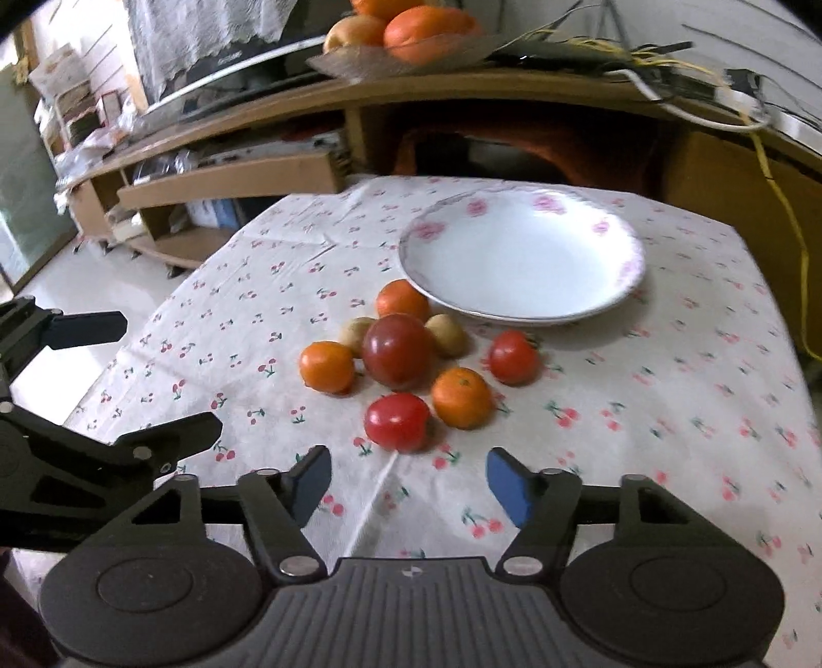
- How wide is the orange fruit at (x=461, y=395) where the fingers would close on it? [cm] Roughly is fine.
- Approx. 3 centimetres
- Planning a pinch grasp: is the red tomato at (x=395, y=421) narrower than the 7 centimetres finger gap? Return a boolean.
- True
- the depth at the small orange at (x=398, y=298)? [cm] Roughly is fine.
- Approx. 25 centimetres
